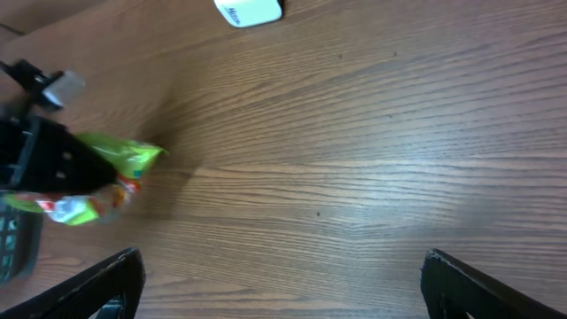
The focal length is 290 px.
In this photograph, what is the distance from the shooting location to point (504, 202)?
276mm

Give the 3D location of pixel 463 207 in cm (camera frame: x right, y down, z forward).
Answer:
(18.6, 5.0, 29.0)

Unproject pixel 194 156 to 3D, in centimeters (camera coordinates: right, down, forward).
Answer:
(-13.5, -0.3, 44.9)

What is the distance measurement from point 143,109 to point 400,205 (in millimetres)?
450

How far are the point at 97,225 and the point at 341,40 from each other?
52.0cm

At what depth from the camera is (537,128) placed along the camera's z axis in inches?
10.78

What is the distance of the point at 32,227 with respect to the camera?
588 mm

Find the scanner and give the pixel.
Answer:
[248, 11]

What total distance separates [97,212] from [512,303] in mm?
356

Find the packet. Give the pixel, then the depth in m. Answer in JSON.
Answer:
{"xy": [133, 158], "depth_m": 0.355}

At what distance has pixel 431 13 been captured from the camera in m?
0.330

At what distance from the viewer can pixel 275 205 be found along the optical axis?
378mm

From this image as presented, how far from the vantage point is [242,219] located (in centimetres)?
39.7

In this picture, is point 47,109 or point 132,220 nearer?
point 47,109

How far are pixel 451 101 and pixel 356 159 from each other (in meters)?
0.118

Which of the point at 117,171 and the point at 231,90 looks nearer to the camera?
the point at 117,171

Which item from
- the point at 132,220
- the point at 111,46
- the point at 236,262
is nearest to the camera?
the point at 236,262

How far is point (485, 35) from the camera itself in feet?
0.995

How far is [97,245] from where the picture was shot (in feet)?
1.688
